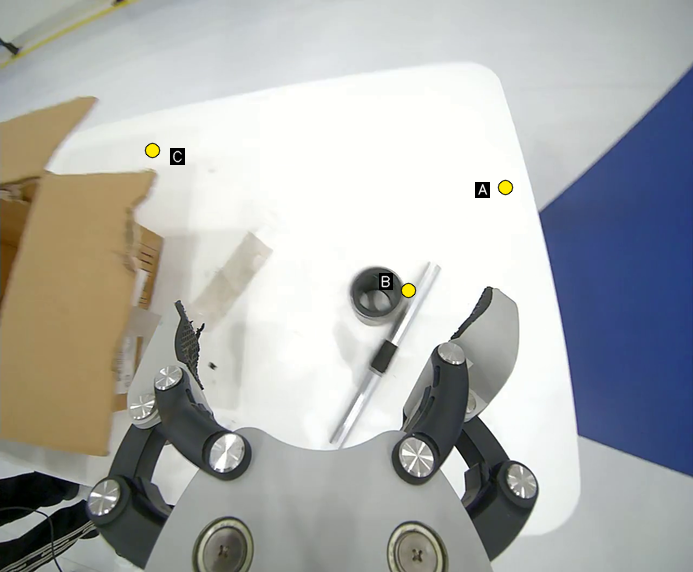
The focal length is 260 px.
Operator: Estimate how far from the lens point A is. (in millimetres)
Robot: 308
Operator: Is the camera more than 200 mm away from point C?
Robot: Yes
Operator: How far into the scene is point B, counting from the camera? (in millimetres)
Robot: 301
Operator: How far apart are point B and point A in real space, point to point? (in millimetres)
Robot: 184
